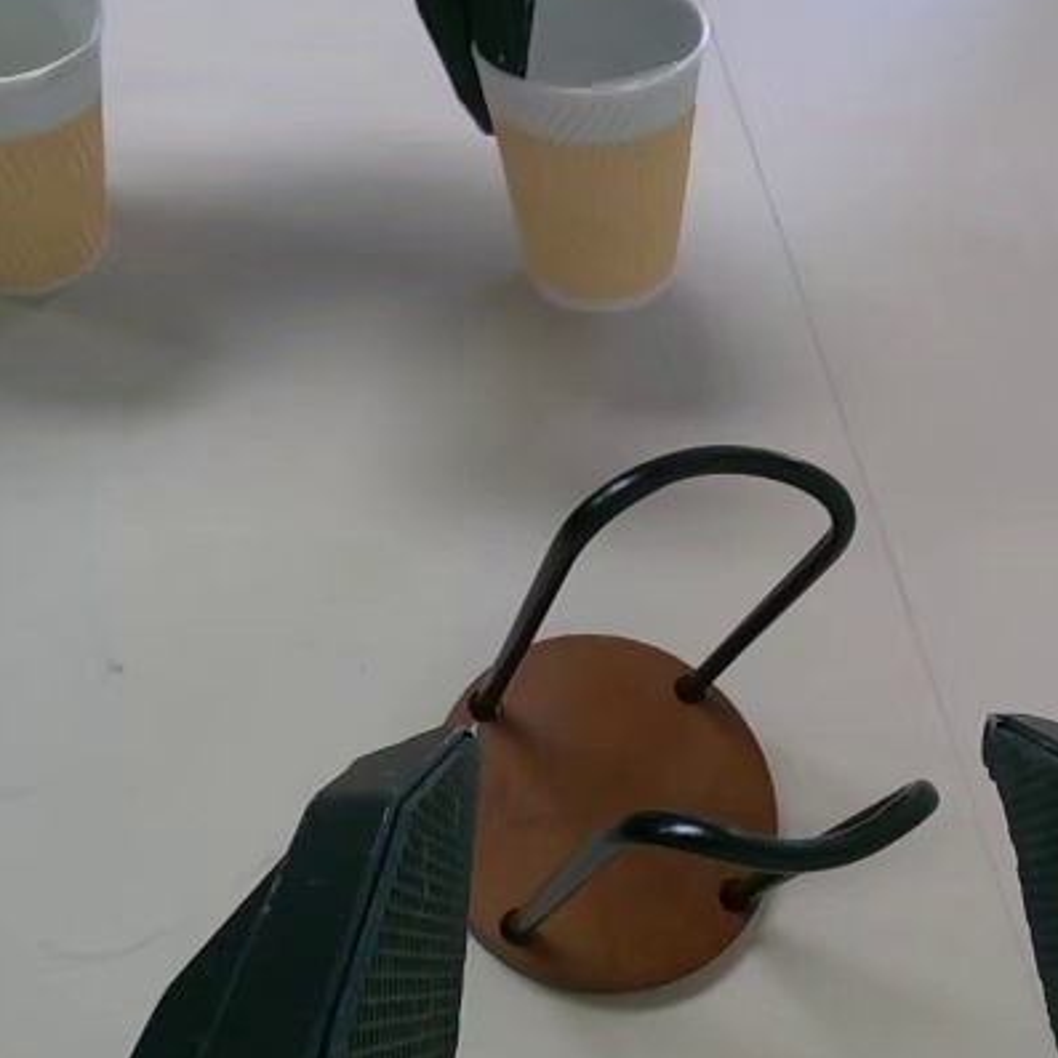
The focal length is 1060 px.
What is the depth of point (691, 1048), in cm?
28.2
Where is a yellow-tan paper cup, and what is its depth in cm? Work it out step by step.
Location: (595, 129)
Edges: (496, 127), (689, 153)
Apparent size = √((689 − 496)² + (153 − 127)²) = 195 px
Physical size ≈ 6.1 cm
Depth = focal length × physical size ÷ apparent size = 1060 × 6.1 ÷ 195 = 33.2 cm
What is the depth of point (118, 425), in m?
0.317
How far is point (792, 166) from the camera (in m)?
0.456
